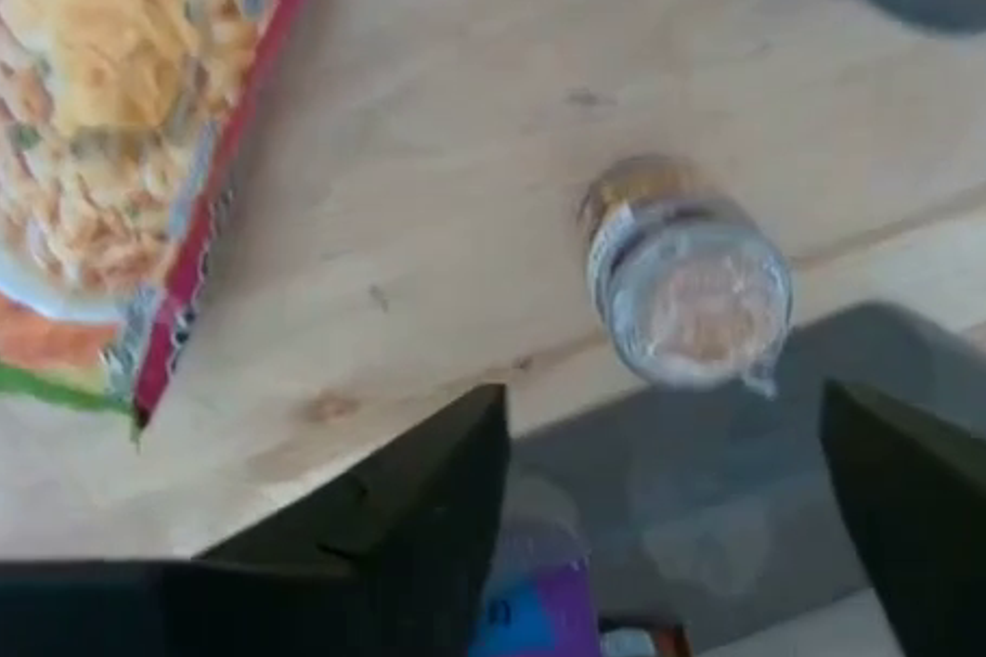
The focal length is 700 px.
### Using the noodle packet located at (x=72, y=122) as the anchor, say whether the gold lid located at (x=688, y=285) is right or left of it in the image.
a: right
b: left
a

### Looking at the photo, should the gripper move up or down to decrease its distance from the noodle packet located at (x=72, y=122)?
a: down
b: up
b

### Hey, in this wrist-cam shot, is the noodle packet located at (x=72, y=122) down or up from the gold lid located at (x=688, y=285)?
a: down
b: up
b

